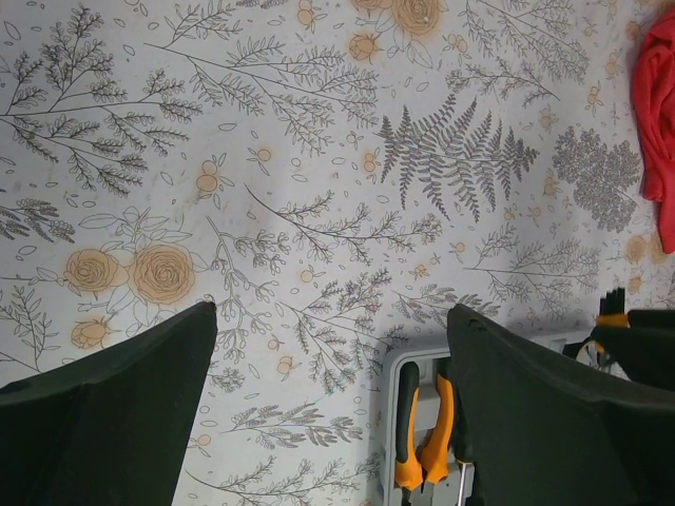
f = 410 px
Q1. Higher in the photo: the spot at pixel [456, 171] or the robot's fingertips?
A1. the spot at pixel [456, 171]

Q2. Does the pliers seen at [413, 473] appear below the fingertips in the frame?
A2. yes

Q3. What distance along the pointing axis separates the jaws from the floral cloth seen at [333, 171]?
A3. 6.2 in

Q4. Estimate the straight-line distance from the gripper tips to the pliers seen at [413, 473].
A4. 9.4 in

